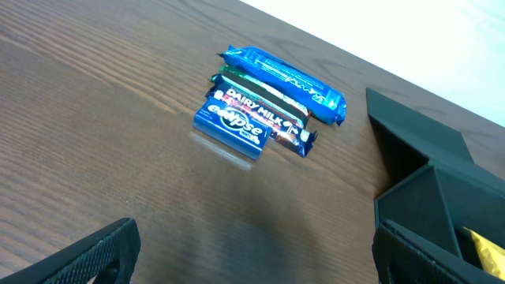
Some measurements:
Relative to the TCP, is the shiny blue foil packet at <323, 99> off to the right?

Yes.

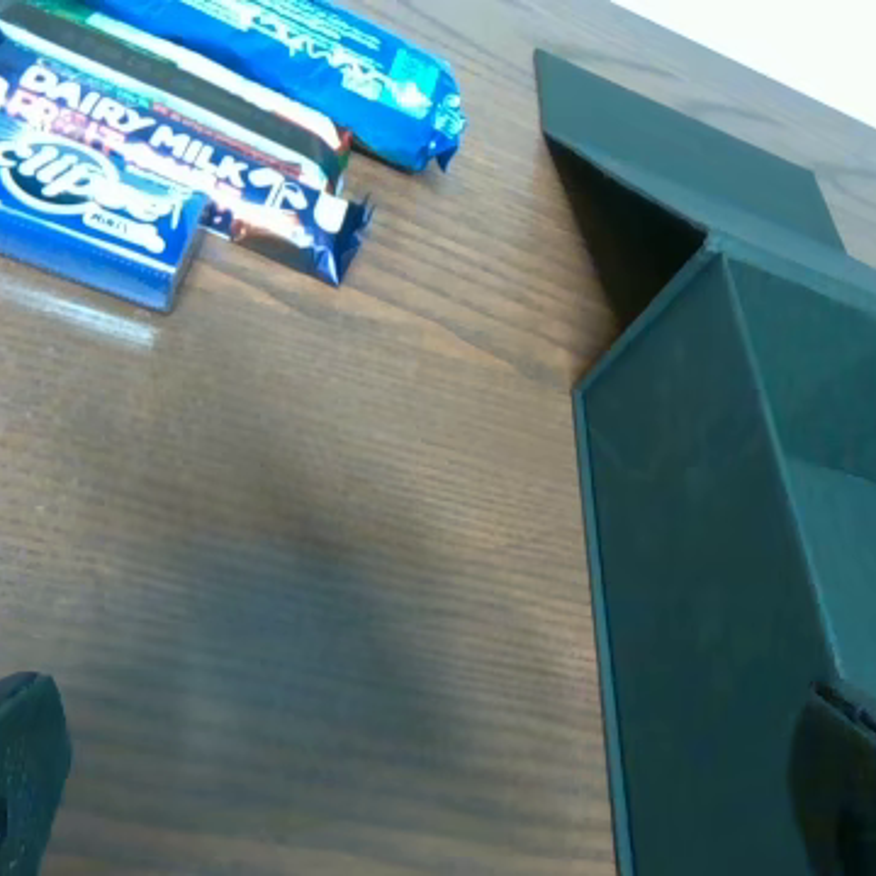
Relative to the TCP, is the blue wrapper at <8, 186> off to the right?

No.

